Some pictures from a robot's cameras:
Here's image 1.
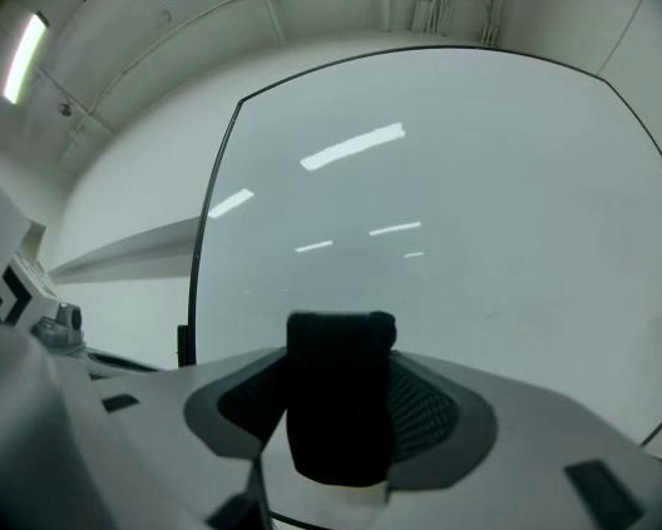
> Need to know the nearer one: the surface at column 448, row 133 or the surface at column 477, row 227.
surface at column 477, row 227
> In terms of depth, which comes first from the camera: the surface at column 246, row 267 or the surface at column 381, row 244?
surface at column 381, row 244
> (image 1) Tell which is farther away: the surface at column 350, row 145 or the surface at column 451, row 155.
surface at column 350, row 145
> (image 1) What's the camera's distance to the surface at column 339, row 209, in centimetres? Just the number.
22.8
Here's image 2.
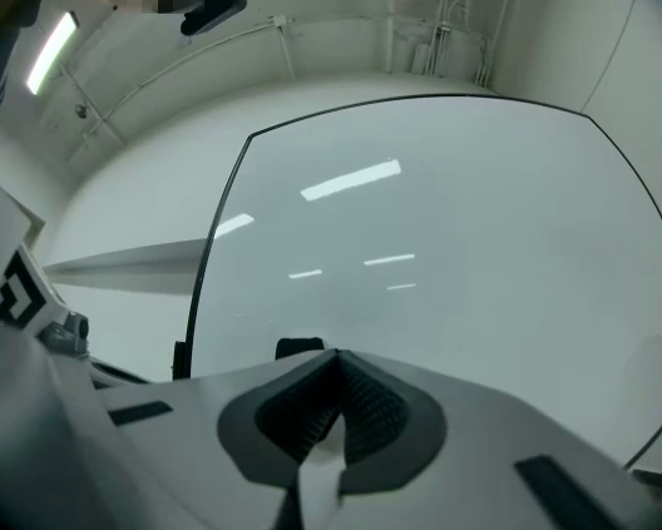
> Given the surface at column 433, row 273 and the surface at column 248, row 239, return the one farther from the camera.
surface at column 248, row 239
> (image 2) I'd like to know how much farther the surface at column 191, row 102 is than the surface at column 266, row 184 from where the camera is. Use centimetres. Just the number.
86.3
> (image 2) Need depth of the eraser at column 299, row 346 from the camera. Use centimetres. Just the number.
22.4
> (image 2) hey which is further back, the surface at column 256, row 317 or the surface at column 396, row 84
surface at column 396, row 84
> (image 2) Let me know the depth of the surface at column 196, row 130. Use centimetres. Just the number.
97.8
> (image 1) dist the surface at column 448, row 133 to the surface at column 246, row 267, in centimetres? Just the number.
34.1
